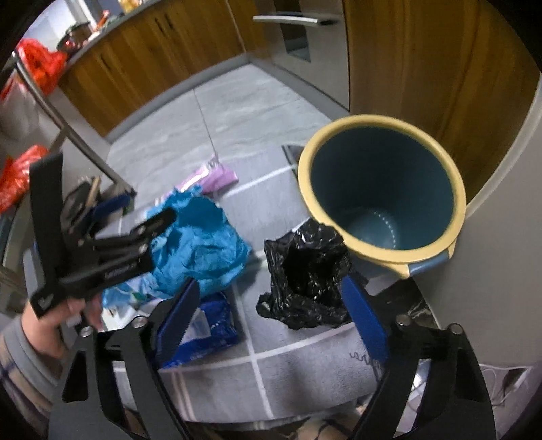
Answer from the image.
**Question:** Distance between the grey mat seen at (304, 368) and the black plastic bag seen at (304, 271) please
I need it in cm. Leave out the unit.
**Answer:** 12.1

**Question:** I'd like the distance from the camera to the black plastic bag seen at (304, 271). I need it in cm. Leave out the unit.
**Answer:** 19.6

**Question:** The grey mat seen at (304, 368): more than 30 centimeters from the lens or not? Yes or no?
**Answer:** No

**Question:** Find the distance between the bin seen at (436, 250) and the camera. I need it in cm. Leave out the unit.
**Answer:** 18.3

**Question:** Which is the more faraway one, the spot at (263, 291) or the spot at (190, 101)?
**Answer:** spot at (190, 101)

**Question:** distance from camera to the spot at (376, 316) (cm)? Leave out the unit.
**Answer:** 7.1

